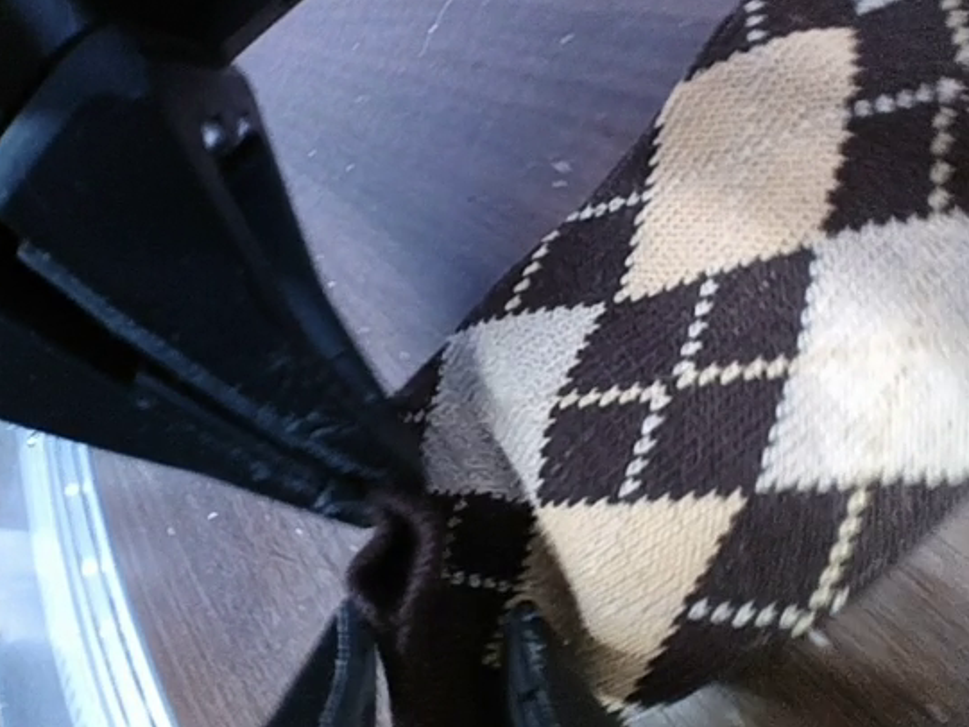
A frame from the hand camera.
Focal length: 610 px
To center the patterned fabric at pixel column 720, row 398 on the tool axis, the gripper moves four centimetres to the right and five centimetres up.
